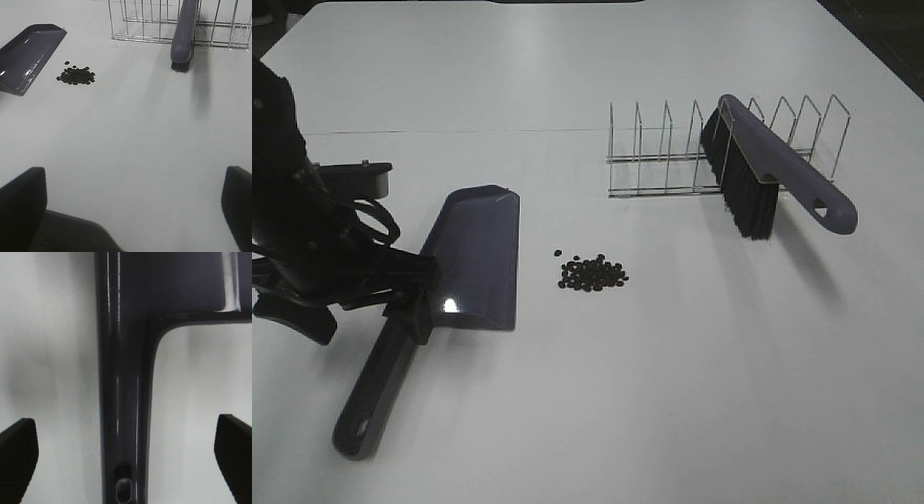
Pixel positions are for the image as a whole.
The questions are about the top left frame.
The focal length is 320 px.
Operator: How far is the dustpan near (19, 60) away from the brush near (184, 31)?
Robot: About 12.7in, straight-line.
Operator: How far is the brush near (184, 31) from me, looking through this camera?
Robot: The camera is 16.0in from the brush near (184, 31).
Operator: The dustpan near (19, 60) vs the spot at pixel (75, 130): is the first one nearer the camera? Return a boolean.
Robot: false
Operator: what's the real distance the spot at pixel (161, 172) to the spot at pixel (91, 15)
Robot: Around 16.6in.
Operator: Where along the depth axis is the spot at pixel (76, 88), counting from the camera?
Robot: Looks like 21.0in.
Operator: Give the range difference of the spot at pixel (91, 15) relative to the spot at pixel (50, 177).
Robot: The spot at pixel (91, 15) sits 10.7in further back.
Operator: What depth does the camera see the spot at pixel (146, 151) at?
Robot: I'd estimate 16.8in.
